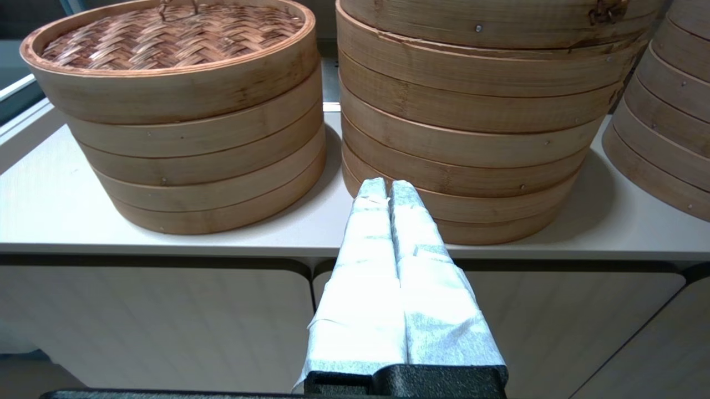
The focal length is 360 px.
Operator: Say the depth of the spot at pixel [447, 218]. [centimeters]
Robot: 36.2
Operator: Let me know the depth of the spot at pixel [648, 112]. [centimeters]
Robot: 40.7
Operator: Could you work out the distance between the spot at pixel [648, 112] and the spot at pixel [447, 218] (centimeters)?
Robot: 27.5
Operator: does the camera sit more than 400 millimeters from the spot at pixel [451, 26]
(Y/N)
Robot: N
